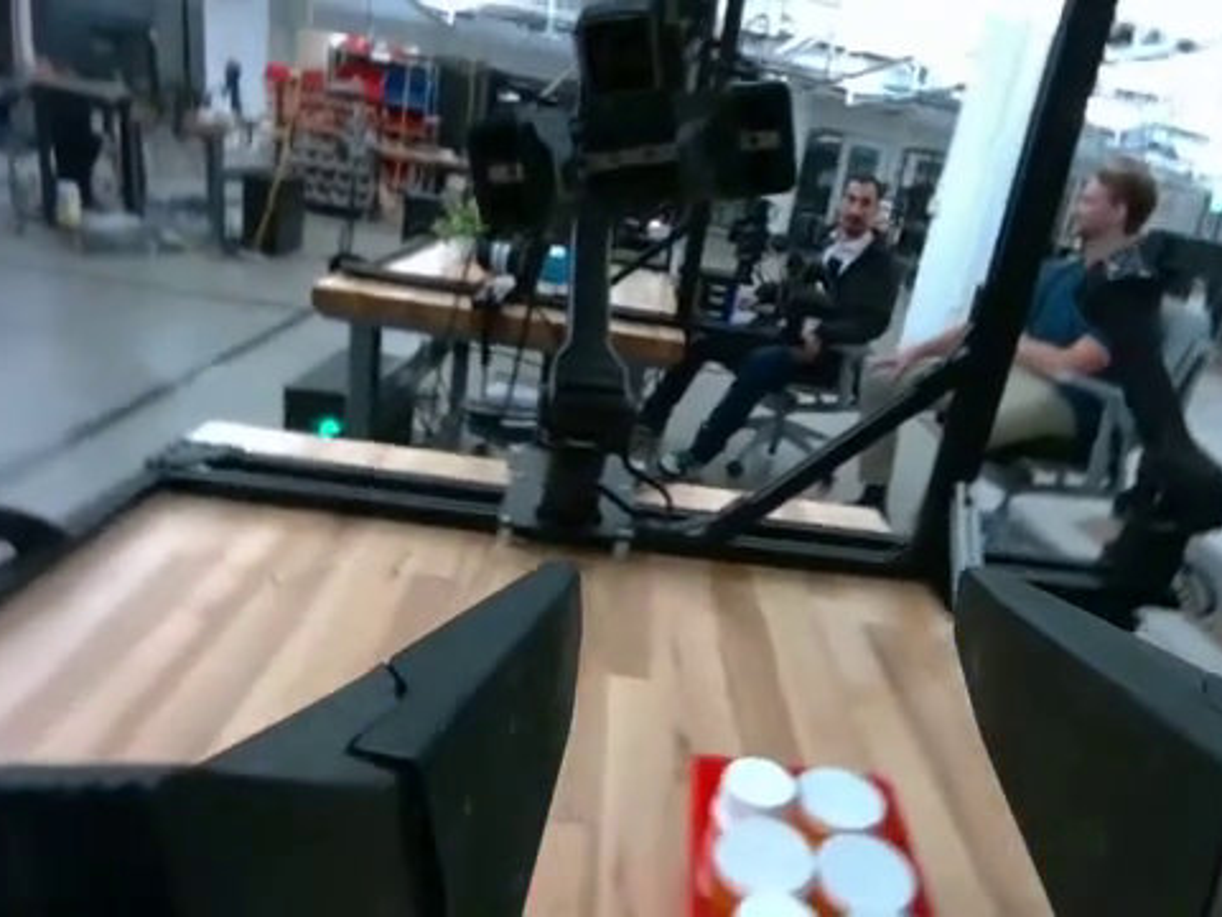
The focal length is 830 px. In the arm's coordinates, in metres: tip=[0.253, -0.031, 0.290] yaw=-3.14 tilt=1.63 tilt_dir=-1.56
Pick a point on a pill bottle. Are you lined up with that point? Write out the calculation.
Pill bottle: at (759, 849)
Where the gripper would land if lowered straight down: below the image
Offset right in the image ≈ 0.054 m
Offset up in the image ≈ 0.213 m
Image right, in the arm's axes = (cos(yaw), sin(yaw)) = (cos(-3.14), sin(-3.14)) = (-1.000, -0.002)
Image up, in the arm's axes = (-sin(yaw), cos(yaw)) = (0.002, -1.000)
Move = offset right × image right + offset up × image up = 0.054 × (-1.000, -0.002) + 0.213 × (0.002, -1.000) = (-0.054, -0.213) m
Goal = tip + move = (0.253, -0.031) + (-0.054, -0.213) = (0.199, -0.244) m
Length of the move = √((-0.054)² + (-0.213)²) = 0.220 m
Lined up (within 0.02 m)? 0.220 ≥ 0.02, so no
